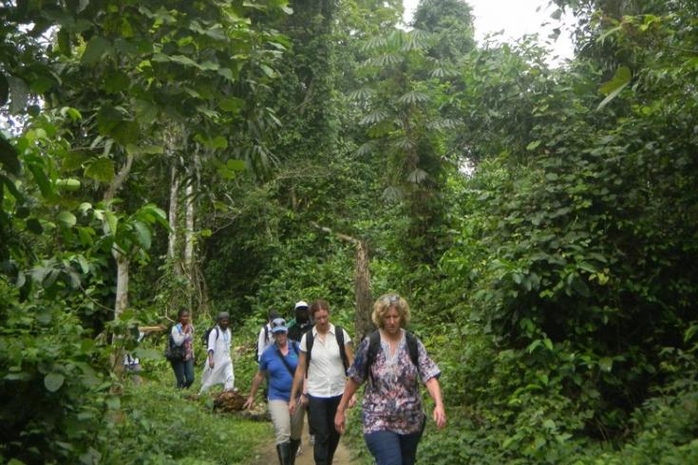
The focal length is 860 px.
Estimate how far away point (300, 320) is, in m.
7.996
